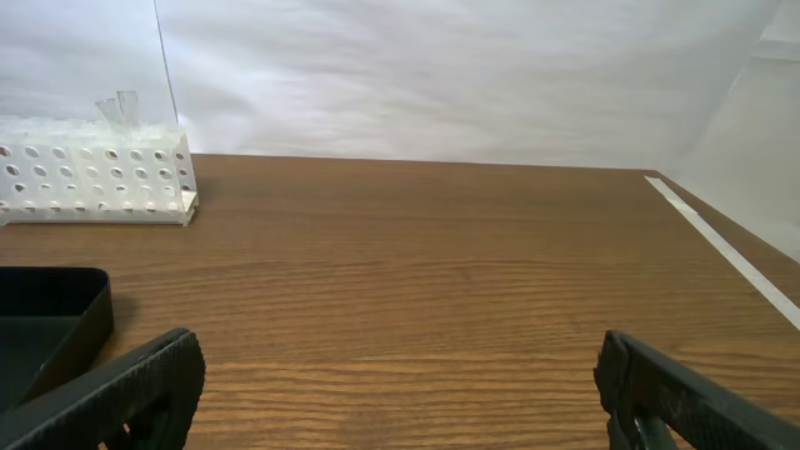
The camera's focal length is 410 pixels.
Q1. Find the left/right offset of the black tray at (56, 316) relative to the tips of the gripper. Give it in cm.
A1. My estimate is 26.6 cm to the left.

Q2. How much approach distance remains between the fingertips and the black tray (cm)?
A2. The black tray: 16.5 cm.

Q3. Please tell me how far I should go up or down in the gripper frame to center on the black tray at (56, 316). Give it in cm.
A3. Move 13.4 cm down.

